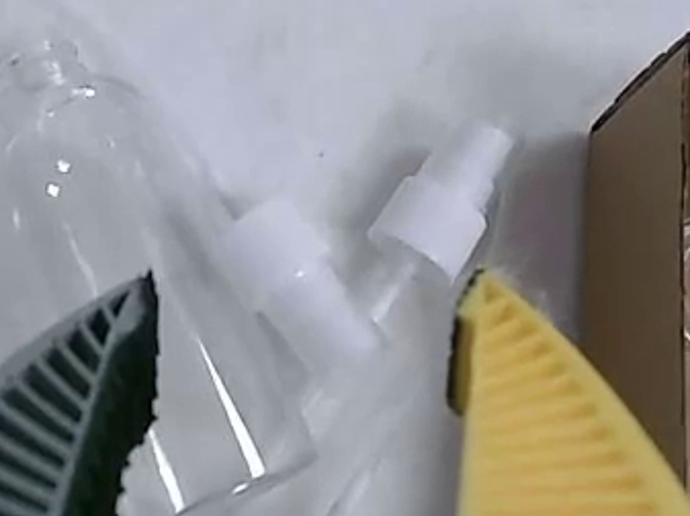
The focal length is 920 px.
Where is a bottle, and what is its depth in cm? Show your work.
Position in the image: (109, 201)
Endpoints: (38, 45), (224, 502)
Apparent size = √((224 - 38)² + (502 - 45)²) = 493 px
Actual size ≈ 12.2 cm
Distance = focal length · actual size / apparent size = 920 · 12.2 / 493 = 22.8 cm
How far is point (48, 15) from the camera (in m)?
0.247
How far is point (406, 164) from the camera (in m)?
0.242
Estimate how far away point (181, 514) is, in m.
0.199
